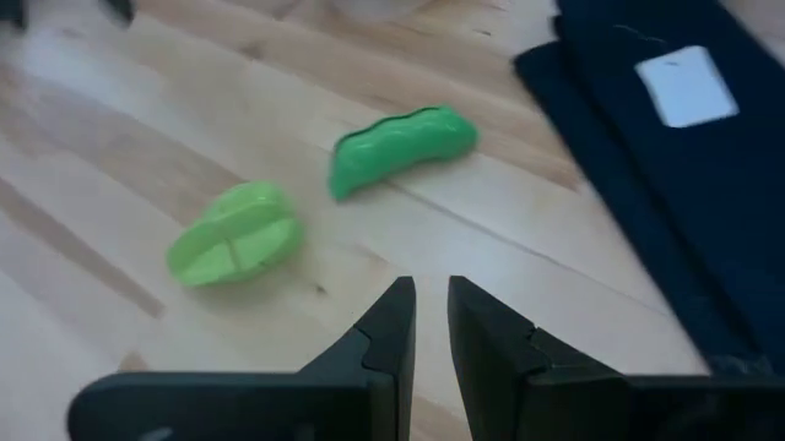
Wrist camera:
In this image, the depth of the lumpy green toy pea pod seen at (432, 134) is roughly 22.9 cm.
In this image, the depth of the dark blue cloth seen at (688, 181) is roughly 21.0 cm.
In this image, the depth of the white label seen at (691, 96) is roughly 23.0 cm.
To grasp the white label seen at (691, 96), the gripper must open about 4.2 cm.
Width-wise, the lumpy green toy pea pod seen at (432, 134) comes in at 3.1 cm.
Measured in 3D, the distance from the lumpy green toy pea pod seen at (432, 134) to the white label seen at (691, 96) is 15.3 cm.
